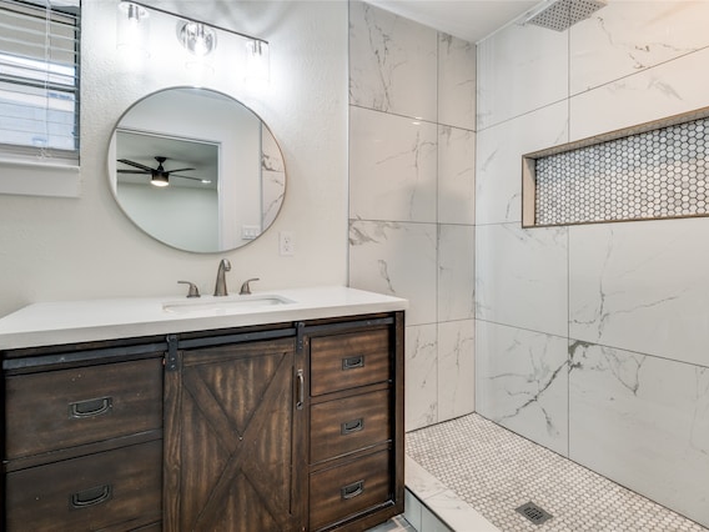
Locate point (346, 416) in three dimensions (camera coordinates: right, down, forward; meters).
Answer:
(-0.03, 0.60, 1.49)

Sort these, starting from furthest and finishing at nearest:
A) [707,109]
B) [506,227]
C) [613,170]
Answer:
[506,227], [613,170], [707,109]

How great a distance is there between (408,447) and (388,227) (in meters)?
1.26

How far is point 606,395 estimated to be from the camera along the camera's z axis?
184cm

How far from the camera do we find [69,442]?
3.43 ft

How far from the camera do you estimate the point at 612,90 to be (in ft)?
5.86

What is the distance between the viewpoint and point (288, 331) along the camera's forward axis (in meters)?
1.36

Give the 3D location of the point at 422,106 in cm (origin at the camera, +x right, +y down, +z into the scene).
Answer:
(42, -99, 232)

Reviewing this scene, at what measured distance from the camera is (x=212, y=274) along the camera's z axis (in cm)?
175

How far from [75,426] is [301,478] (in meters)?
0.76

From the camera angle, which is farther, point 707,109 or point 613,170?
point 613,170

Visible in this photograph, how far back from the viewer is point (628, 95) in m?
1.72

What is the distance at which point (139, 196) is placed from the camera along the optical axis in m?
1.60

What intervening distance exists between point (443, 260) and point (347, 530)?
1560 millimetres

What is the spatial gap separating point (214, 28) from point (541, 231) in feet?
6.51

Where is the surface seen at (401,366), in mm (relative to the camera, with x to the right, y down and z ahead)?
(201, 432, 1602)

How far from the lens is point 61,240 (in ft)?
4.85

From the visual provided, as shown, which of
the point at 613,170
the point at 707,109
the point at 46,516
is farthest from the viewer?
the point at 613,170

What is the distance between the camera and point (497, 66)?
7.85 ft

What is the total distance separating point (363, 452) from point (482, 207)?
173 centimetres

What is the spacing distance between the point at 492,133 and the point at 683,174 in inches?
42.8

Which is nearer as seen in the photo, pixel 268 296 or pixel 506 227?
pixel 268 296

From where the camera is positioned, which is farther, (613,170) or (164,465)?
(613,170)
